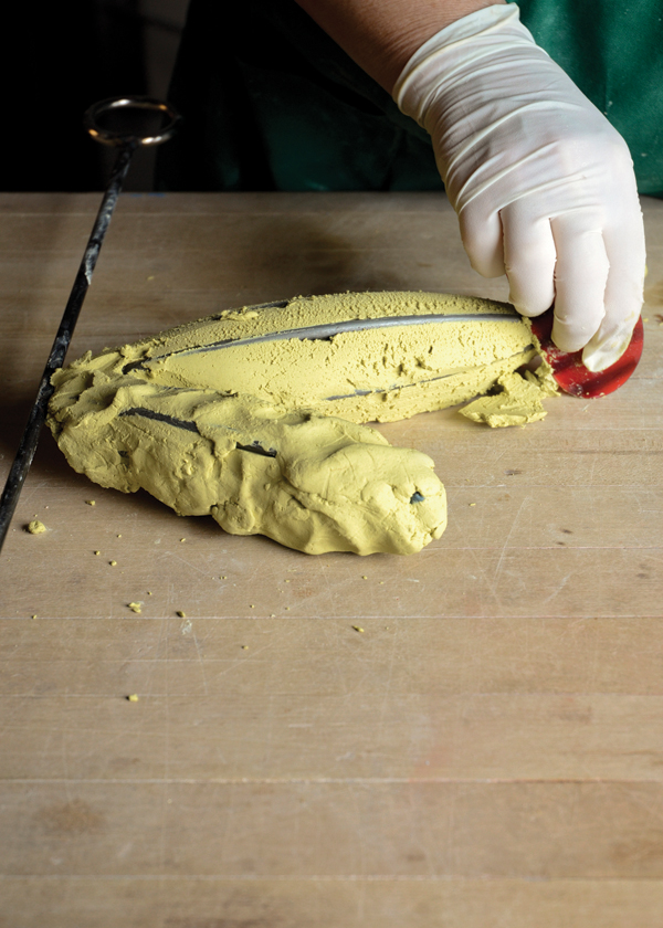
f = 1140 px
gripper opening for the red rubber rib tool (m) = 0.049
the red rubber rib tool observed depth (m) = 0.560
